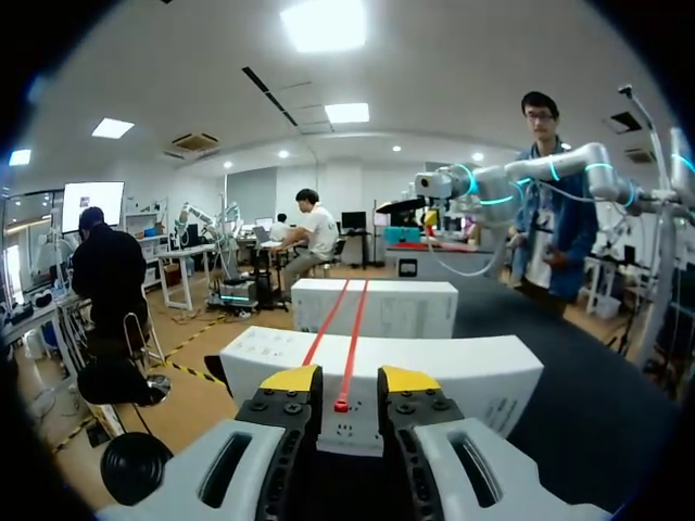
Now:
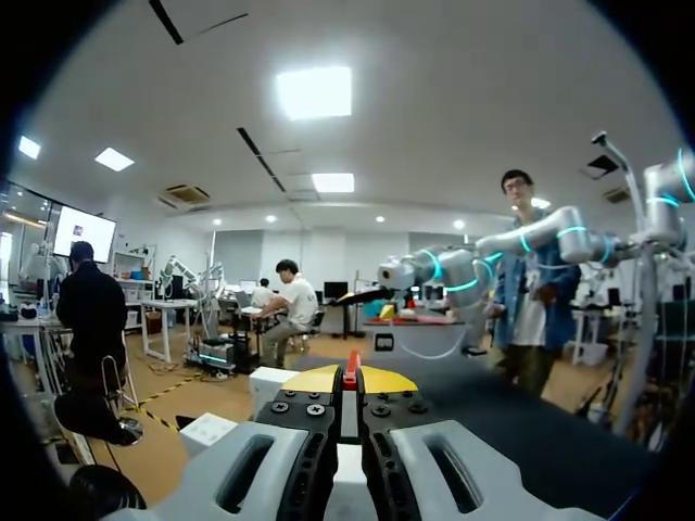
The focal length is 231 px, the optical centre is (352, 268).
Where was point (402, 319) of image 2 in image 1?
[425, 245]
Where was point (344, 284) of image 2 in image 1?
[362, 214]
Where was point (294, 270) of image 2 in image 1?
[313, 200]
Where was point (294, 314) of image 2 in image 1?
[315, 243]
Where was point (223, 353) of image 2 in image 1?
[245, 291]
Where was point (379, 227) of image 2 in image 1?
[396, 156]
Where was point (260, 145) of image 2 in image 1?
[267, 82]
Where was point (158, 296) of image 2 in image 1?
[174, 248]
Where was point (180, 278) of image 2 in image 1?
[195, 226]
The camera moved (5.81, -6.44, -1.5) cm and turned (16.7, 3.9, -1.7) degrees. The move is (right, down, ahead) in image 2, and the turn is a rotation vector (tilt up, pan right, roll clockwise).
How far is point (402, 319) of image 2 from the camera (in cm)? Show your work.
Same point in image 1: (425, 245)
Lens distortion: small
With the camera's turn undone = (425, 245) rotated by (-16.7, -3.9, 1.7) degrees = (409, 315)
Parallax in x = 409 − 402 = 7 px, too small to triangulate
Depth ≈ 196.6 cm
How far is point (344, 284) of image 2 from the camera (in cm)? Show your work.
Same point in image 1: (362, 214)
Lens distortion: small
With the camera's turn undone = (362, 214) rotated by (-16.7, -3.9, 1.7) degrees = (347, 282)
Parallax in x = 347 − 344 = 3 px, too small to triangulate
Depth ≈ 484.1 cm
